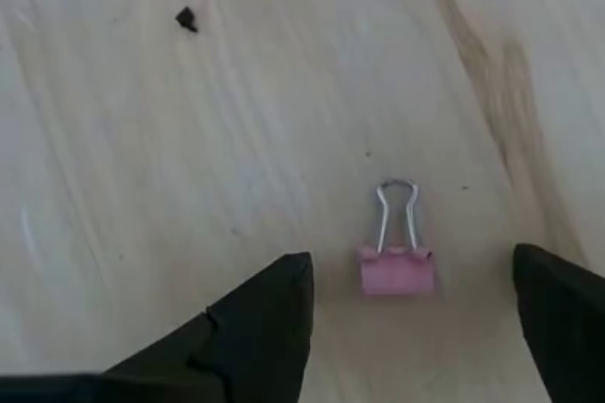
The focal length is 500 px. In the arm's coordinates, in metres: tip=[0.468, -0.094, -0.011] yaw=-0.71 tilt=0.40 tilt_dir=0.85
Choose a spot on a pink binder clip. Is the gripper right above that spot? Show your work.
Pink binder clip: pixel (397, 267)
Going straight down, the gripper lands at: (410, 262)
Error right in the picture ≈ -0.003 m
Error up in the picture ≈ -0.001 m
Picture right, in the arm's axes = (cos(yaw), sin(yaw)) = (cos(-0.71), sin(-0.71)) = (0.758, -0.652)
Picture up, in the arm's axes = (-sin(yaw), cos(yaw)) = (0.652, 0.758)
Move = error right × picture right + error up × picture up = -0.003 × (0.758, -0.652) + (-0.001) × (0.652, 0.758) = (-0.003, 0.001) m
Target = tip + move = (0.468, -0.094) + (-0.003, 0.001) = (0.465, -0.093) m
Length of the move = √((-0.003)² + 0.001²) = 0.003 m
Lined up (within 0.02 m)? 0.003 < 0.02, so yes
